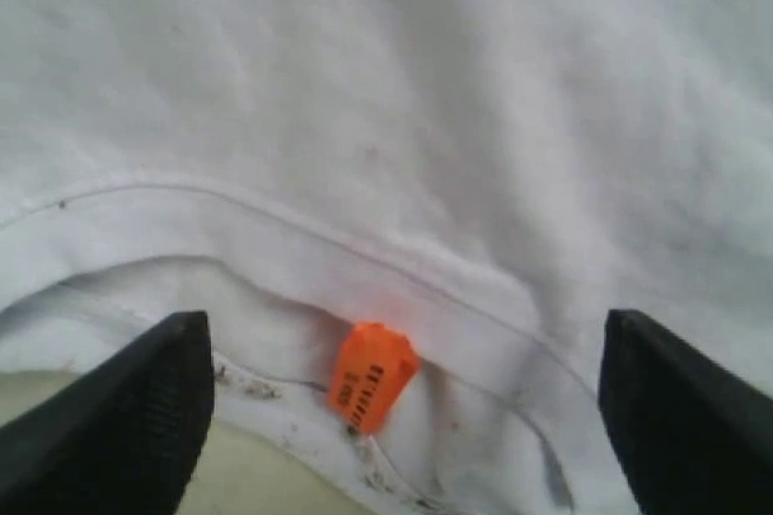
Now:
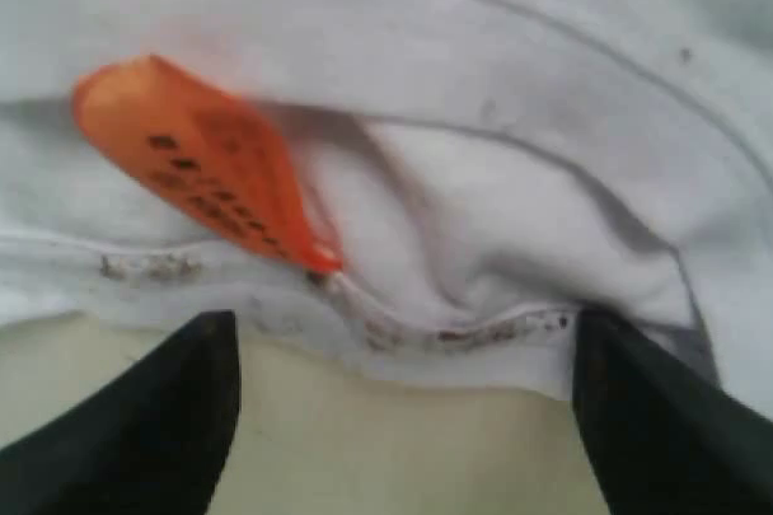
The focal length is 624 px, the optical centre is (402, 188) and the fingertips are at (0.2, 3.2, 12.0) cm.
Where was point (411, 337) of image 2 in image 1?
[399, 493]
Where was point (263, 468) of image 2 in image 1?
out of view
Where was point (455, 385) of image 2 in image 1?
out of view
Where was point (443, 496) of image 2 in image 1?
out of view
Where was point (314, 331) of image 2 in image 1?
[327, 459]
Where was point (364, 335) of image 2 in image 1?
[367, 476]
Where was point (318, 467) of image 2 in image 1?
out of view
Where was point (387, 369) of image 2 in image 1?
[366, 497]
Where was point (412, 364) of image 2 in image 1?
[386, 504]
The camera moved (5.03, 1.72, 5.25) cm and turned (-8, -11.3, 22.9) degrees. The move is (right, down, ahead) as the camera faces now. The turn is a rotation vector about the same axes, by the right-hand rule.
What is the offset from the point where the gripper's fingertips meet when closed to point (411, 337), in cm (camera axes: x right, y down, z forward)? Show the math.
Match in image 1: (399, 493)
Lens distortion: small
Without the rotation = (399, 493) rotated by (8, 11.3, -22.9) degrees = (618, 356)
Shift in x = 618 - 411 = 207 px
Pixels from centre = 618 - 402 = 216 px
Depth = (focal length * move right - pixels from centre * move ahead) / shift = (624 * 5.03 - 216 * 5.25) / 207 = (3138.72 - 1134) / 207 = 2004.72 / 207 = 9.7 cm
Right of the camera = (x - centre x) * depth / focal length = (411 - 402) * 9.7 / 624 = 0.1 cm
Down from the camera = (y - centre y) * depth / focal length = (337 - 188) * 9.7 / 624 = 2.3 cm
Offset = (right, down, depth) - fingertips = (0.1, 2.3, 9.7) - (0.2, 3.2, 12.0) = (-0.1, -0.9, -2.3) cm
Would closing now pinch that exact spot? maybe
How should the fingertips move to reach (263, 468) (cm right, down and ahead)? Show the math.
Match in image 1: out of view, so can't triangulate
Estimated depth ≈ 14.3 cm
Right of the camera = (x - centre x) * depth / focal length = (263 - 402) * 14.3 / 624 = -3.2 cm
Down from the camera = (y - centre y) * depth / focal length = (468 - 188) * 14.3 / 624 = 6.4 cm
Offset = (right, down, depth) - fingertips = (-3.2, 6.4, 14.3) - (0.2, 3.2, 12.0) = (-3.4, 3.2, 2.3) cm
Would closing now pinch that exact spot? no
